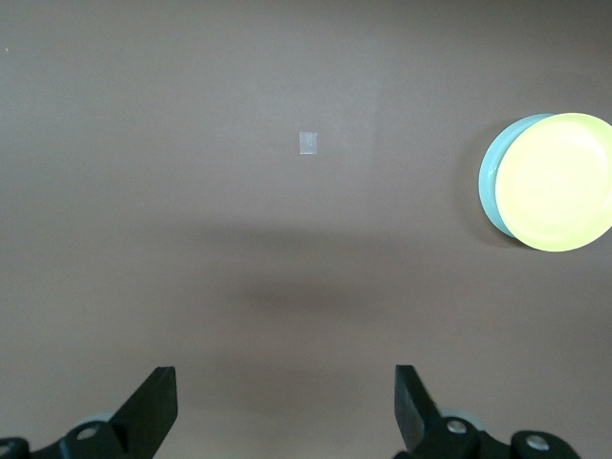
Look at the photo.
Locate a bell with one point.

can't see any bell

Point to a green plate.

x=557, y=183

